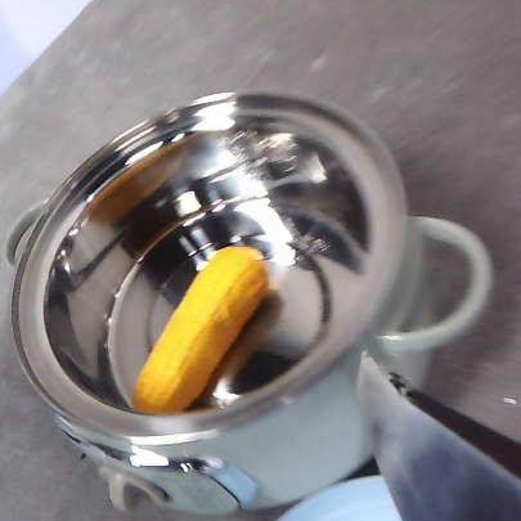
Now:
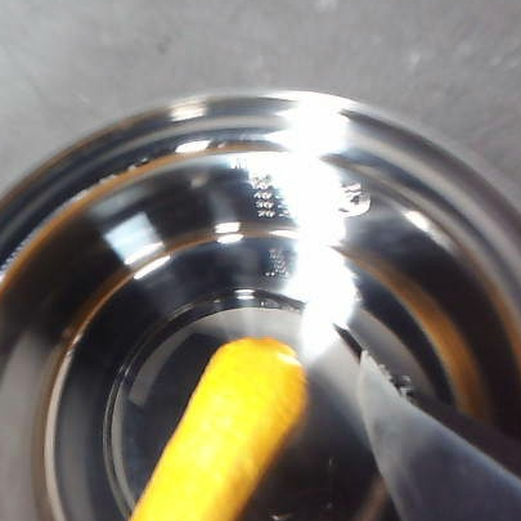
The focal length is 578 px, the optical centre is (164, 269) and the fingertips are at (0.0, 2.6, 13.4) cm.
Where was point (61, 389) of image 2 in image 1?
[127, 284]
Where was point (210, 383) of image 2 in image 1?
[204, 271]
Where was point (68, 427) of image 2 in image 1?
[131, 312]
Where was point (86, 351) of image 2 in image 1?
[146, 269]
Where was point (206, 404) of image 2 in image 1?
[201, 282]
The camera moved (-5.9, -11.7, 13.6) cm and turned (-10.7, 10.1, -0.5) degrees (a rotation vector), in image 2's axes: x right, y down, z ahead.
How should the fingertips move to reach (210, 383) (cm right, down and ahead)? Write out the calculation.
Match in image 1: (204, 271)
Lens distortion: small
Without the rotation = (204, 271) rotated by (10.7, -10.1, 0.5) degrees = (102, 161)
Parallax in y = 161 − 383 = -222 px
Pixels from centre = 161 − 269 = -108 px
Depth = (focal length × move down − pixels from centre × move ahead) ÷ parallax = (578 × (-11.7) − (-108) × 13.6) ÷ (-222) = (-6762.6 − (-1468.8)) ÷ (-222) = -5293.8 ÷ (-222) = 23.8 cm
Right of the camera = (x − centre x) × depth ÷ focal length = (210 − 164) × 23.8 ÷ 578 = 1.9 cm
Down from the camera = (y − centre y) × depth ÷ focal length = (383 − 269) × 23.8 ÷ 578 = 4.7 cm
Offset = (right, down, depth) − fingertips = (1.9, 4.7, 23.8) − (0.0, 2.6, 13.4) = (1.9, 2.1, 10.4) cm
Would closing now pinch that exact spot? no
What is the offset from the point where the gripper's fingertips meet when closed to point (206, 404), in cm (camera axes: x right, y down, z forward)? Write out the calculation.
Match in image 1: (201, 282)
Lens distortion: small
Without the rotation = (201, 282) rotated by (10.7, -10.1, 0.5) degrees = (99, 173)
Parallax in y = 173 − 404 = -231 px
Pixels from centre = 173 − 269 = -96 px
Depth = (focal length × move down − pixels from centre × move ahead) ÷ parallax = (578 × (-11.7) − (-96) × 13.6) ÷ (-231) = (-6762.6 − (-1305.6)) ÷ (-231) = -5457 ÷ (-231) = 23.6 cm
Right of the camera = (x − centre x) × depth ÷ focal length = (206 − 164) × 23.6 ÷ 578 = 1.7 cm
Down from the camera = (y − centre y) × depth ÷ focal length = (404 − 269) × 23.6 ÷ 578 = 5.5 cm
Offset = (right, down, depth) − fingertips = (1.7, 5.5, 23.6) − (0.0, 2.6, 13.4) = (1.7, 2.9, 10.2) cm
Would closing now pinch that exact spot? no
